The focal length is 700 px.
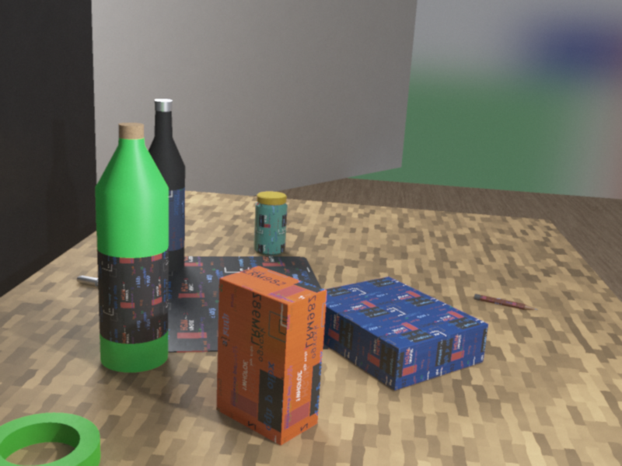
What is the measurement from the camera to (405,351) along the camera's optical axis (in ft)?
2.886

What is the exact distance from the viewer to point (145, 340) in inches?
34.97

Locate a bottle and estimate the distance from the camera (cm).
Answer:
(132,257), 85.1 cm

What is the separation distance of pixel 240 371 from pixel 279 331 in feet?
0.286

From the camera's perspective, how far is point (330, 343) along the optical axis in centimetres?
99.4

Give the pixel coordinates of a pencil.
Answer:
[503, 302]

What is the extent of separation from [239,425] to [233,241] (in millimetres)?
702

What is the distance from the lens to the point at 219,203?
69.10 inches

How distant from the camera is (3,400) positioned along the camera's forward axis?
81.7 cm

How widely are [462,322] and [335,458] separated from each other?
0.306 meters

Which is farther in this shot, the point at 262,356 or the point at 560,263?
the point at 560,263

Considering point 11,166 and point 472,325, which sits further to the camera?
point 11,166

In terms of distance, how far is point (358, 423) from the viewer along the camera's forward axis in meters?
0.814

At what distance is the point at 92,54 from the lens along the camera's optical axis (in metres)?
1.797

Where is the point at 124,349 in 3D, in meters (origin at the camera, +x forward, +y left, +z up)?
(0.885, 0.236, -0.148)

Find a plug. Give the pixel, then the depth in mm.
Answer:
[88, 280], 1172 mm

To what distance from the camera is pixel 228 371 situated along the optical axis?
0.795 metres

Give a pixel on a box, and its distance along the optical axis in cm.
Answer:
(400,332), 92.0 cm

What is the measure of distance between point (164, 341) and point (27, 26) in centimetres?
88.5

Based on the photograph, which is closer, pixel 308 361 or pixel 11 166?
pixel 308 361

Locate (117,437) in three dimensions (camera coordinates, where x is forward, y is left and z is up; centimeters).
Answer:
(75.9, 21.0, -22.2)
